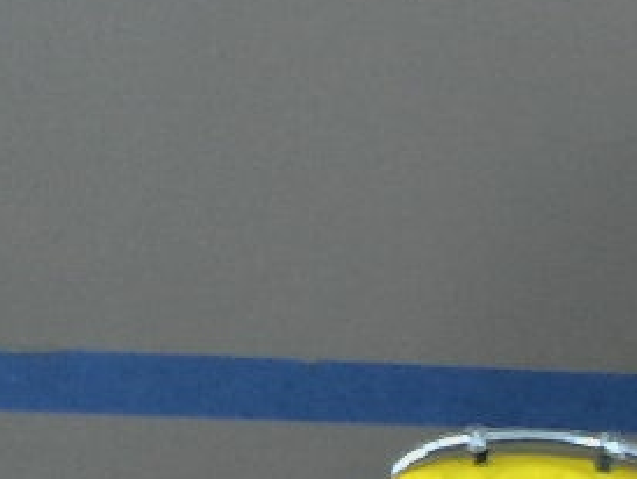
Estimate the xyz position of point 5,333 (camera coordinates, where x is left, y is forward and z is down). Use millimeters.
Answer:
(51, 187, 15)

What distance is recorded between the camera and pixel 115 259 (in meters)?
0.19

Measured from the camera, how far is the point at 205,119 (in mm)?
192

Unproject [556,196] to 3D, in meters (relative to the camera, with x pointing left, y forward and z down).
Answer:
(-0.043, 0.190, -0.008)

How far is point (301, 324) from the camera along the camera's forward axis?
18.7 centimetres

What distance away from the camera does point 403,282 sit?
0.617 ft

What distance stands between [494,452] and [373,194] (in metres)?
0.05

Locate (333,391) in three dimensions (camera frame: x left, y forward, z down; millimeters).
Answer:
(-3, 186, 25)

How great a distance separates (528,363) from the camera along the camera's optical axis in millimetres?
186

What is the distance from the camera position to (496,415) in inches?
7.28

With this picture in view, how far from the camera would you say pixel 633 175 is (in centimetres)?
19.1

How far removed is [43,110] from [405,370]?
0.252ft

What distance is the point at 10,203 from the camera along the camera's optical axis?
19.0 centimetres

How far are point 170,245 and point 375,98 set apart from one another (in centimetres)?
4.4

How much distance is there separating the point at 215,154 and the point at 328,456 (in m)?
0.06

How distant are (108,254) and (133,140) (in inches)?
0.79

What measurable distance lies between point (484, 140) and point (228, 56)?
0.05 m

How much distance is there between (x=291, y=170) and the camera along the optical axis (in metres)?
0.19
